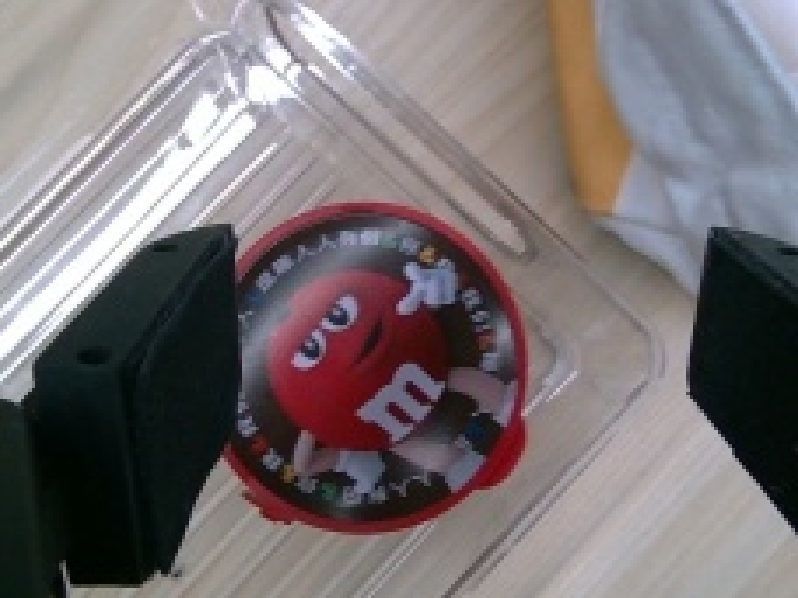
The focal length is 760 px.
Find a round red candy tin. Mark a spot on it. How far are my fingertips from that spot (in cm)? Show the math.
Where the fingertips would meet: at (487, 293), depth ≈ 11.2 cm
Round red candy tin: at (379, 323), depth ≈ 14.6 cm
Forward = object depth − fingertip depth = 14.6 − 11.2 = 3.4 cm
Right of the fingertips ≈ -1.8 cm
Down from the fingertips ≈ 0.6 cm
Distance = √(forward² + right² + down²) = √(3.4² + (-1.8)² + 0.6²) = 3.9 cm
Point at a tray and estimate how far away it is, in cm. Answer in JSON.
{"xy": [138, 99], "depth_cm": 23.6}
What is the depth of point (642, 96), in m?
0.164
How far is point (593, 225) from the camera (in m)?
0.232
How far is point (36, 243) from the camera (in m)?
0.231
